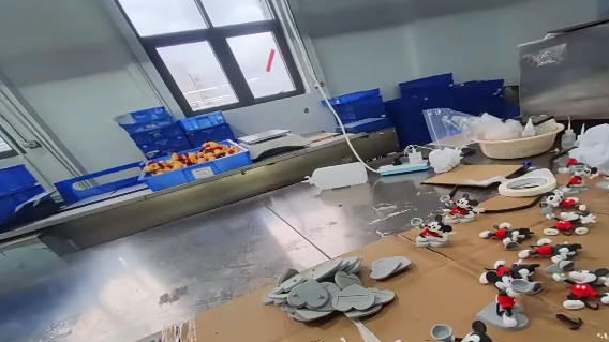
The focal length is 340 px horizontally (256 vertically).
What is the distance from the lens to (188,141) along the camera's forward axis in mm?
3100

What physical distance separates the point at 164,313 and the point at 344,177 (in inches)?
27.57

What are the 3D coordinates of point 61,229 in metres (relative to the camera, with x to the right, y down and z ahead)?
(-0.907, 0.312, 1.406)

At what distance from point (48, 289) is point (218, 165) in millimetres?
845

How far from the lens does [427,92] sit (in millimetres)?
3477

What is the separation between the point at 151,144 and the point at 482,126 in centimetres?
264.3

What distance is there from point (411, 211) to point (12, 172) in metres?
1.60

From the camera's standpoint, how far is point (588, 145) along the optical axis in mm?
698

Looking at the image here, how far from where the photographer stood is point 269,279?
608 mm

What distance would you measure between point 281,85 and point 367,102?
2.772ft

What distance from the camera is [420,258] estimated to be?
0.51 metres

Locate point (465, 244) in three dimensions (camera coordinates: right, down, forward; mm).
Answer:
(277, 163, 520)

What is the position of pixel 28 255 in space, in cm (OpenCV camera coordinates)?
(-93.8, 40.4, 126.8)

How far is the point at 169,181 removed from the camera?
1.35 m

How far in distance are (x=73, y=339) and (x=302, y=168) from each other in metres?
1.00

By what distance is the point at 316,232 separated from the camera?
76.4 cm

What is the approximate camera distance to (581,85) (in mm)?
963

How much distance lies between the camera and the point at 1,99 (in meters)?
3.03
